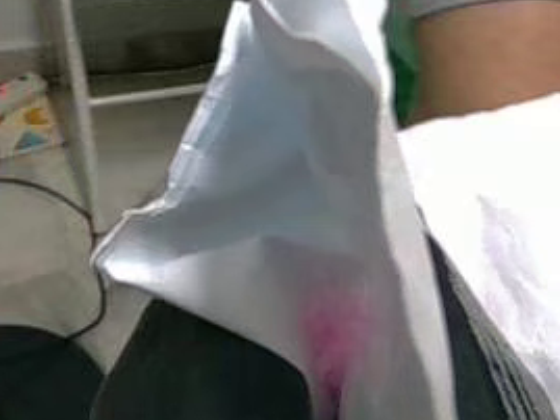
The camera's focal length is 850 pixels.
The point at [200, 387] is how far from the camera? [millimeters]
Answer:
64 mm
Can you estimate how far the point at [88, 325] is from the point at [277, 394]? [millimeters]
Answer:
1022 mm
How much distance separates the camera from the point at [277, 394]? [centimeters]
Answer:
6.5 cm
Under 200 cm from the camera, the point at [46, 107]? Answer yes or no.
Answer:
yes
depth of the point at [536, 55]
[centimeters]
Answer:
61.0 cm
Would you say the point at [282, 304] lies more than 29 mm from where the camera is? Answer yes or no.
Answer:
yes
